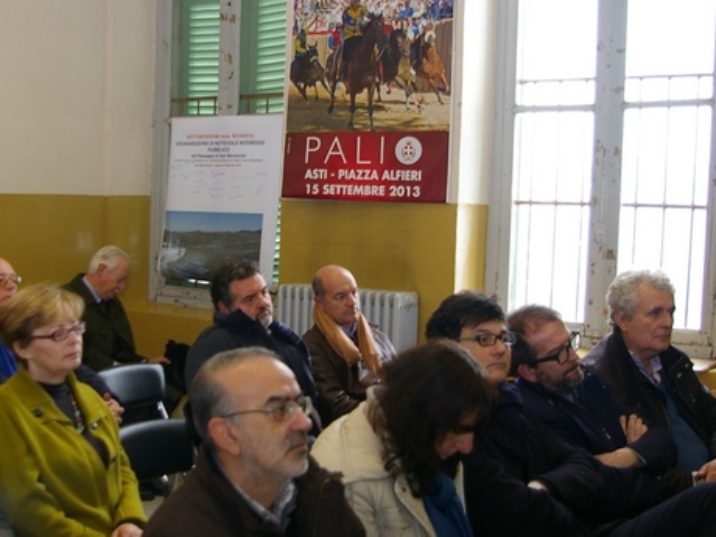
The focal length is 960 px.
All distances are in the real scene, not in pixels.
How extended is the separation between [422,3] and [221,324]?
6.84 feet

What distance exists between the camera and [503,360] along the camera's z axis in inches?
118

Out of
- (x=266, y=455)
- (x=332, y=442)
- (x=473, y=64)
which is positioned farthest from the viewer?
(x=473, y=64)

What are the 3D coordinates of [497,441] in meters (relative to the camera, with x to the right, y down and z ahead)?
(0.37, 0.47, 2.66)

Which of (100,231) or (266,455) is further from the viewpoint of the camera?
(100,231)

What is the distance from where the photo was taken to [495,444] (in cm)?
265

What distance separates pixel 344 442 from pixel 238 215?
12.0 ft

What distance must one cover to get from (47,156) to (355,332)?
250 cm

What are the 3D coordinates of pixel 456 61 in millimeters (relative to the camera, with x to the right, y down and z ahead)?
(495, -1049, 4959)

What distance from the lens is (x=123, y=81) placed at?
6.09 meters

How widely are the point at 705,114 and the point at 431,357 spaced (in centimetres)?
320

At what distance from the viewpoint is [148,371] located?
3876 millimetres

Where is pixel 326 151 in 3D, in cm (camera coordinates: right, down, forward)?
(-18, -63, 525)

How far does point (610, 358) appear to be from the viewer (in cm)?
350

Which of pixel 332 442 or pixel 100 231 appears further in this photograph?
pixel 100 231

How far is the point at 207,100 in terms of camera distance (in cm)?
619

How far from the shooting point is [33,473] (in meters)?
2.37

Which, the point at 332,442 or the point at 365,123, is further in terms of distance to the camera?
the point at 365,123

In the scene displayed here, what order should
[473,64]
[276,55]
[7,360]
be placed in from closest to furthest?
[7,360] → [473,64] → [276,55]

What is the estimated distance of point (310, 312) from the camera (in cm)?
524

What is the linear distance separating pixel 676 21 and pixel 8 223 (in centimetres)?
371

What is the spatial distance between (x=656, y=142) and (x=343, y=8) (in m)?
1.74

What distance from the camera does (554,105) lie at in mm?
5151
